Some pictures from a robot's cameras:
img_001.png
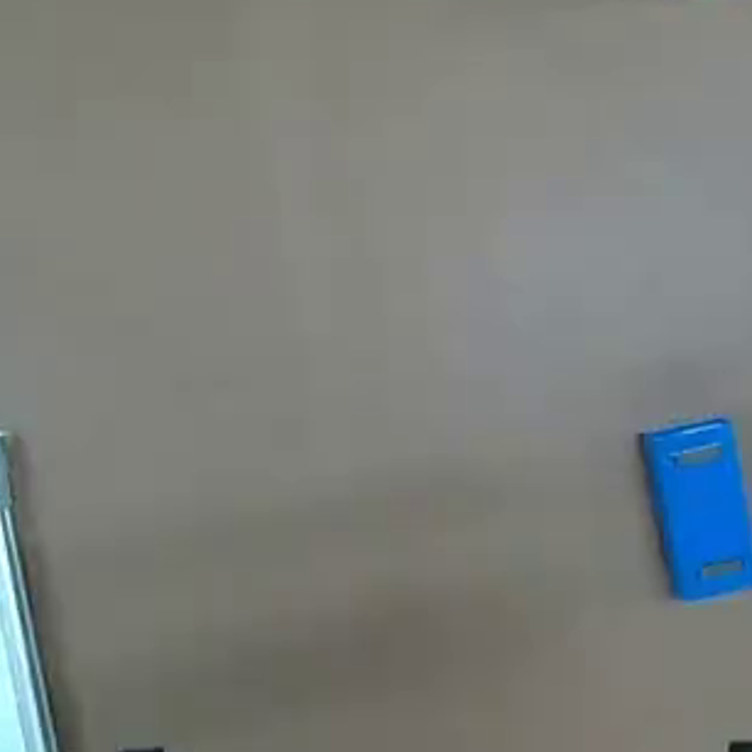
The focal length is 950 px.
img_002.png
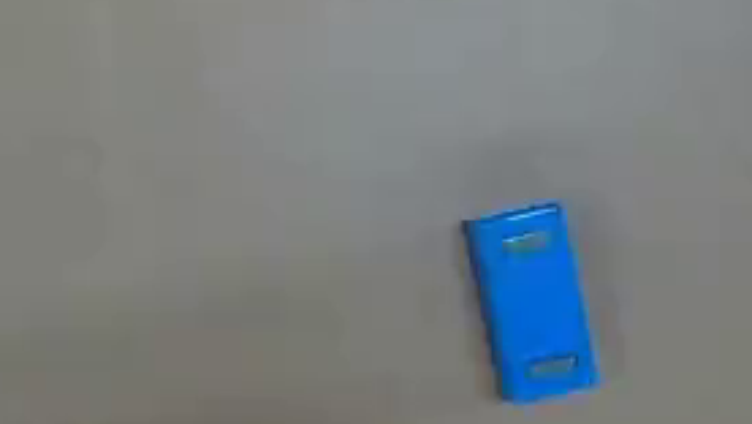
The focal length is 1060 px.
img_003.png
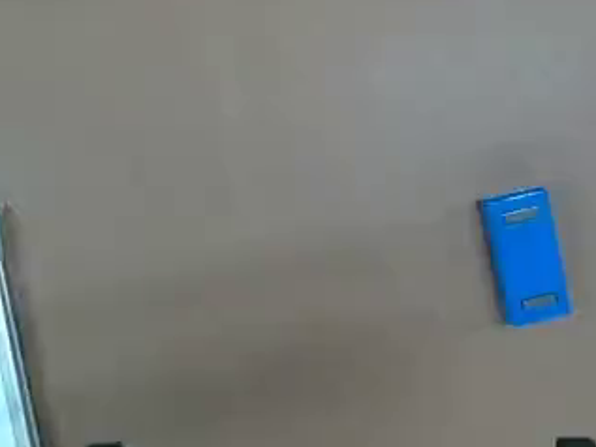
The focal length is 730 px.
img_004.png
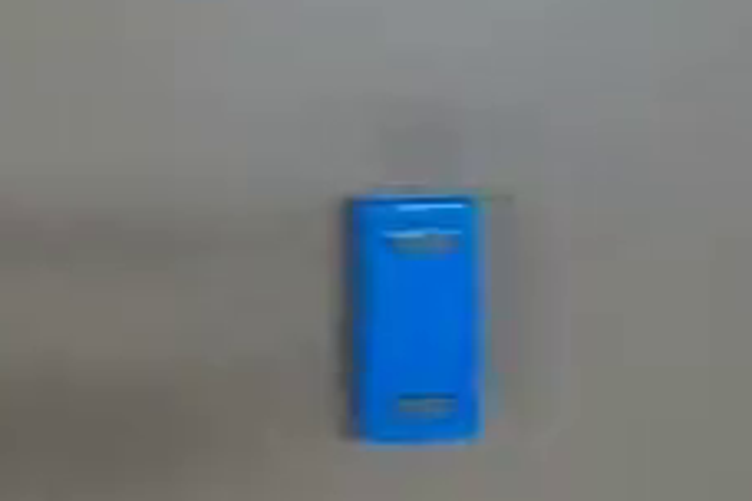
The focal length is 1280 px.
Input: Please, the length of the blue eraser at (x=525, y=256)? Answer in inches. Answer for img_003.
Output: ~4.4 in
